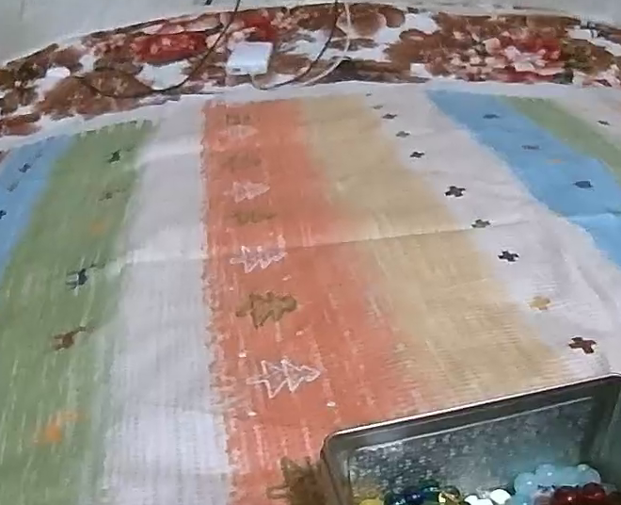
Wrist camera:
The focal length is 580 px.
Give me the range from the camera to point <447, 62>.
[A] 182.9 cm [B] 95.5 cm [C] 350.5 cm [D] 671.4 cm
B
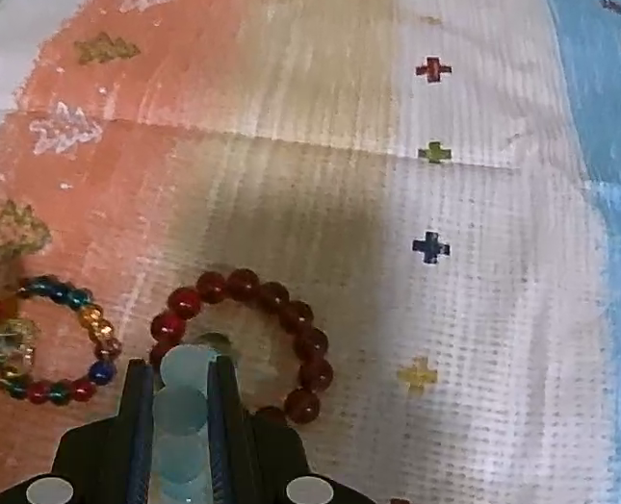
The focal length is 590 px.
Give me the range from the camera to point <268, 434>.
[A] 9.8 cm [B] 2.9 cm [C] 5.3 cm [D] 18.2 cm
A
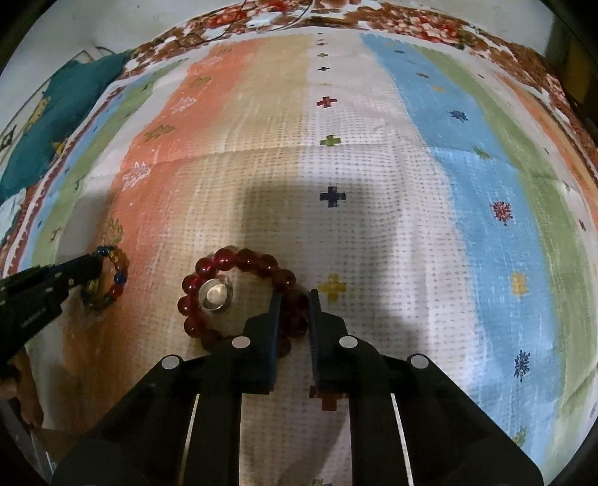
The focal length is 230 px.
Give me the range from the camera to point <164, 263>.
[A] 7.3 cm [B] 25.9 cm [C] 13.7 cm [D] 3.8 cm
C
